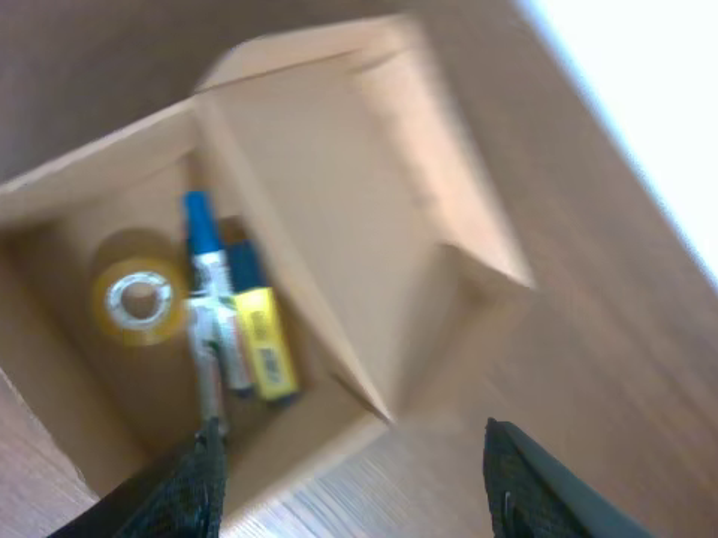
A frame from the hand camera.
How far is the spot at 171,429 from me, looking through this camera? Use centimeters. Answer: Approximately 32.1 cm.
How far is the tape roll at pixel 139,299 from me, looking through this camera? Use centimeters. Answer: Approximately 31.2 cm.
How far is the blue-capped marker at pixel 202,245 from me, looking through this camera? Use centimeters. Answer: Approximately 30.3 cm.
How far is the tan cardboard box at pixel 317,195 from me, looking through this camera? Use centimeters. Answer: Approximately 26.0 cm.
